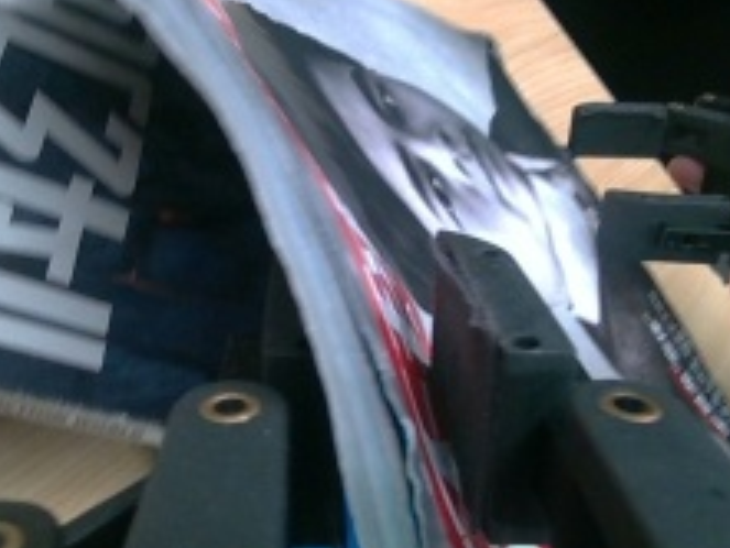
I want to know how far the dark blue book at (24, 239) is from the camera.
5.4 inches.
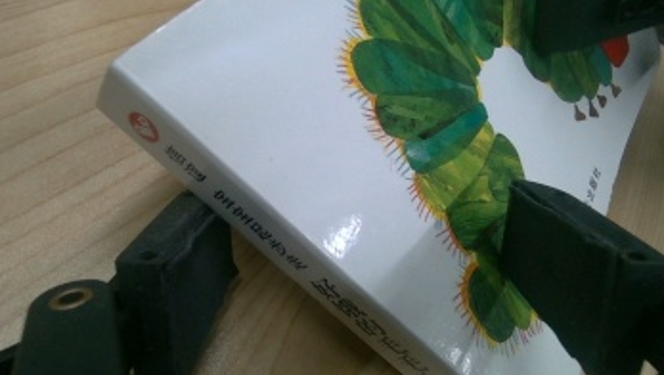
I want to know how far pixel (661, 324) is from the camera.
2.6 inches.
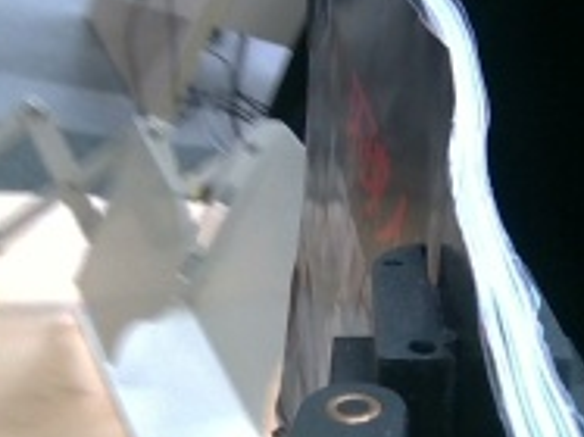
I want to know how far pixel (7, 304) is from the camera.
18.0 inches.
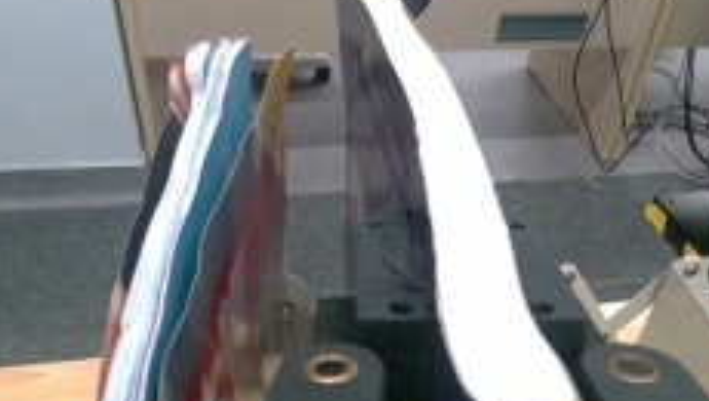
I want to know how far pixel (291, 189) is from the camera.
65.1 inches.
